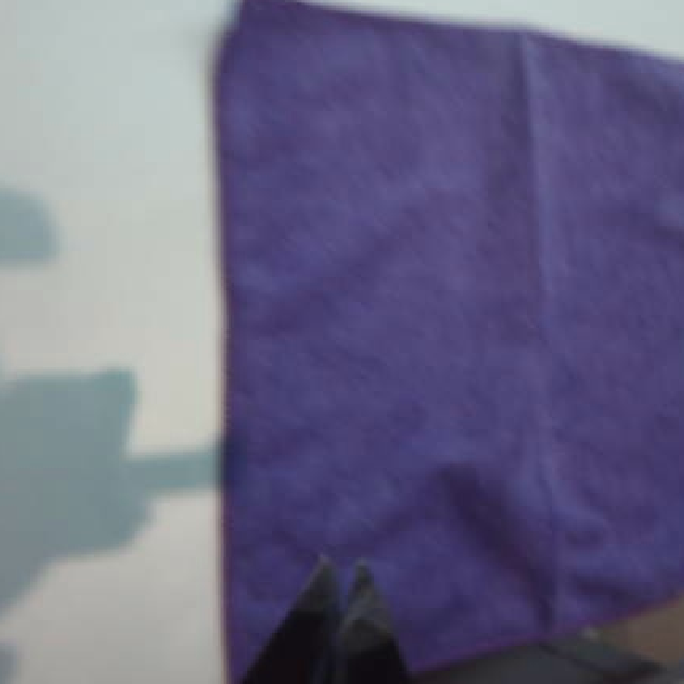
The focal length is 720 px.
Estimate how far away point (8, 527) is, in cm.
25.4
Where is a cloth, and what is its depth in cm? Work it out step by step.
Position in the image: (495, 320)
Opposite edges: (495, 29), (506, 645)
Apparent size = √((506 - 495)² + (645 - 29)²) = 616 px
Physical size ≈ 29.0 cm
Depth = focal length × physical size / apparent size = 720 × 29.0 / 616 = 33.9 cm
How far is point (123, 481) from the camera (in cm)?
27.0
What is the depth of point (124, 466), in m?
0.271
